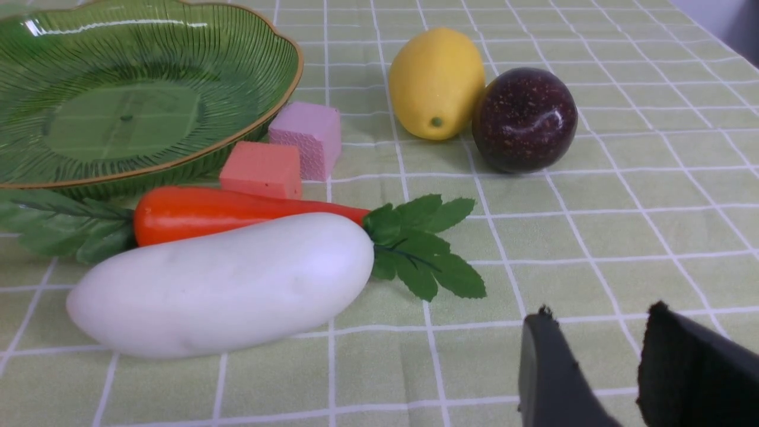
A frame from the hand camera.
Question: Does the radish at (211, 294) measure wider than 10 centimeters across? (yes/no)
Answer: No

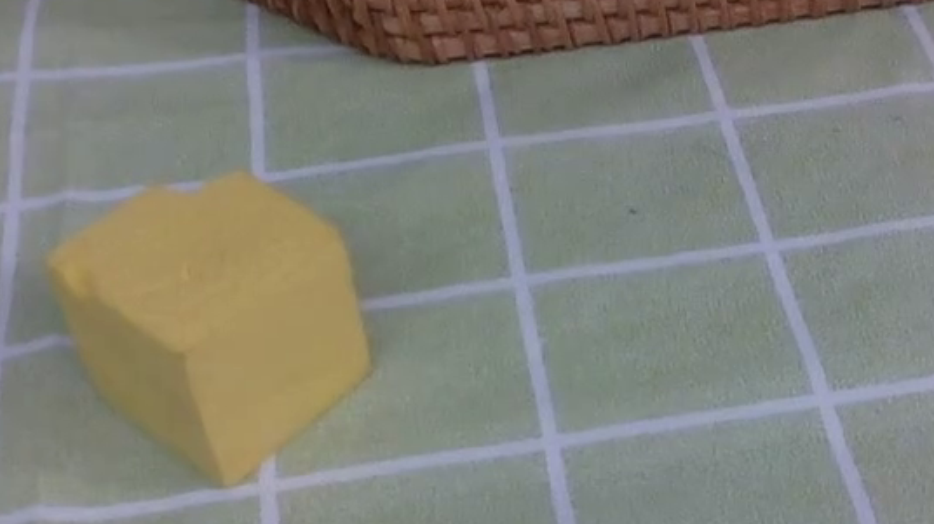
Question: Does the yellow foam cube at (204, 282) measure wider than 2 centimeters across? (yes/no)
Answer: Yes

